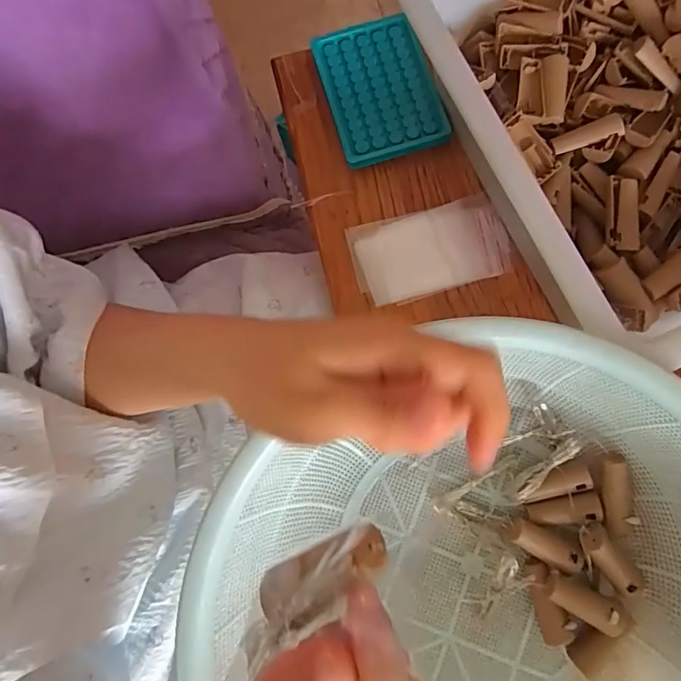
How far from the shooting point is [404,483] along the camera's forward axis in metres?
0.370

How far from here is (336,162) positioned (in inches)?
16.71

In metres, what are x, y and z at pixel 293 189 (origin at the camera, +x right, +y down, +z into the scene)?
(-0.071, -0.239, 0.750)

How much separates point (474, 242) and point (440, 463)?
183 mm

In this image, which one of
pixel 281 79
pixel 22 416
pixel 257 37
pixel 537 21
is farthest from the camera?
pixel 257 37

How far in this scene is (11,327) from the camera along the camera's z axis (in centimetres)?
26.9

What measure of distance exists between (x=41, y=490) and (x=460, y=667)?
0.294m

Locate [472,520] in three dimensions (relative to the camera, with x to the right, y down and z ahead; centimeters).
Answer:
(9.8, 12.9, 35.7)

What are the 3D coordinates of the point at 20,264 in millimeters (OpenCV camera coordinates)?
(-164, -41, 266)

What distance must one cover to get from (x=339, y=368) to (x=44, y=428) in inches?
6.88

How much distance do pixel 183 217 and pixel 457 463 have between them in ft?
1.219

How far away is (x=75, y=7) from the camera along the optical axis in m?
0.297

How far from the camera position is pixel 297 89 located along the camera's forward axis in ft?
1.438

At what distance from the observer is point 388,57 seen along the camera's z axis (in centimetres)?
41.4

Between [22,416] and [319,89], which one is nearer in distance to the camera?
[22,416]

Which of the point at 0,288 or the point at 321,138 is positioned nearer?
the point at 0,288

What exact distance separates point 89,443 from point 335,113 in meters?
0.320

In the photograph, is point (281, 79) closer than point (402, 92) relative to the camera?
No

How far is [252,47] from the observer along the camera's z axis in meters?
1.158

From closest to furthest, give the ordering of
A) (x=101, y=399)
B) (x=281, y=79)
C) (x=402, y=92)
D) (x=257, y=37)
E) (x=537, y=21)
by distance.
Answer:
(x=101, y=399) < (x=537, y=21) < (x=402, y=92) < (x=281, y=79) < (x=257, y=37)

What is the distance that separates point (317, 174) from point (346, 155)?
3.7 centimetres

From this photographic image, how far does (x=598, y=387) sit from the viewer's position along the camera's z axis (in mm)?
290

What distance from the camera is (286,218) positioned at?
0.558 metres
